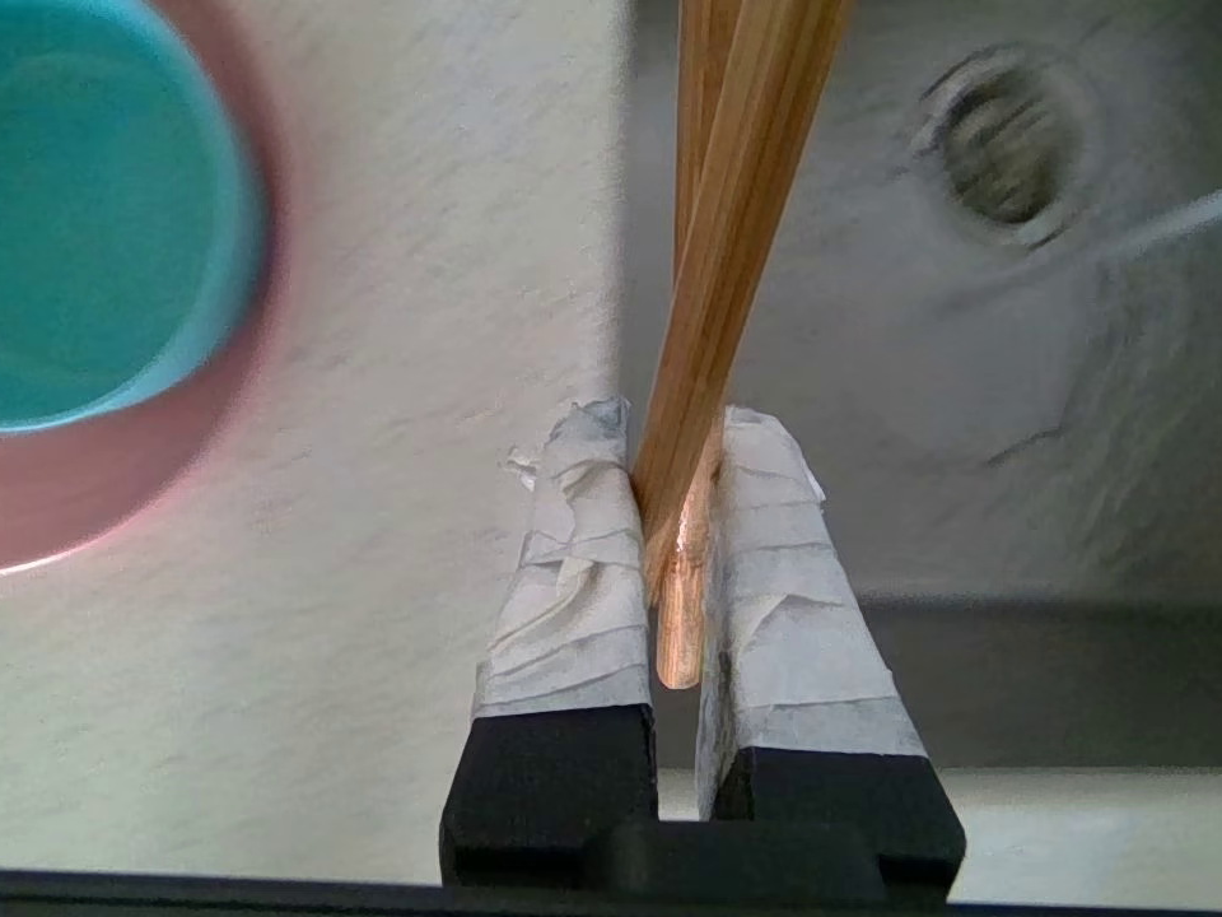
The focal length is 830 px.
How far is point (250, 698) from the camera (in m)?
0.27
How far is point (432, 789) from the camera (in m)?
0.27
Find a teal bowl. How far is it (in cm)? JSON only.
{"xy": [13, 208], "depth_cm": 23.9}
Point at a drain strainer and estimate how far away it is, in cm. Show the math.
Position in the image: (1010, 125)
Endpoints: (948, 72), (1078, 203)
Apparent size = sqrt((1078 - 948)^2 + (203 - 72)^2) = 185 px
True size: about 11.8 cm
Distance from the camera = focal length * true size / apparent size = 830 * 11.8 / 185 = 52.9 cm
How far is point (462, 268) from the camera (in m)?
0.26
